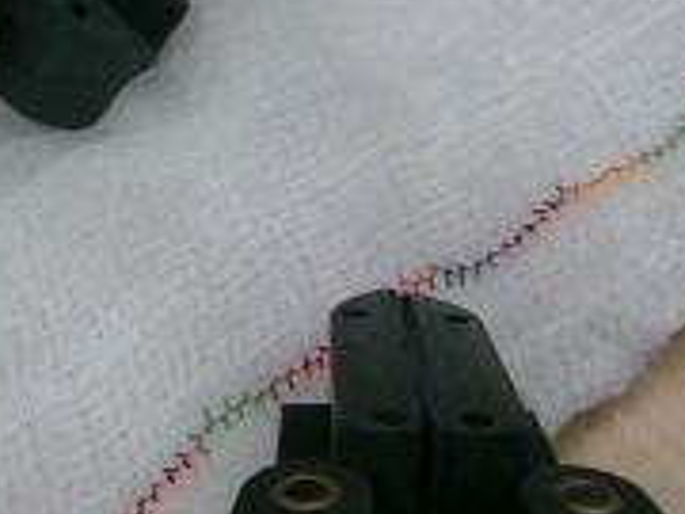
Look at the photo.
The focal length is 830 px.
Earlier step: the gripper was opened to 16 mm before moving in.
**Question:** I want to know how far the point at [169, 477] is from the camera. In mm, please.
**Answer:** 97mm

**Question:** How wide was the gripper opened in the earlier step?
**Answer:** 16 mm

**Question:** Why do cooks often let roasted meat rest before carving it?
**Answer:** Resting helps the meat hold on to its juices when it is cut.

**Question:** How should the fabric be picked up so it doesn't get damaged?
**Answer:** Pinch it gently, without tugging the threads.

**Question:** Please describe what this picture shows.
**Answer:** A black two-jawed gripper is over a white woven cloth with a wavy line of multicoloured stitching, and another dark object is in the upper left corner.

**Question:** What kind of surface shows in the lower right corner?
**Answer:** It is a light tan or beige surface.

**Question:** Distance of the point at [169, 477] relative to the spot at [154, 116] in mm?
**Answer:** 64mm

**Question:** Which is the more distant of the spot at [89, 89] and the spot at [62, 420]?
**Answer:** The spot at [89, 89]

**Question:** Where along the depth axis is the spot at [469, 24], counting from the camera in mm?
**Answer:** 152mm

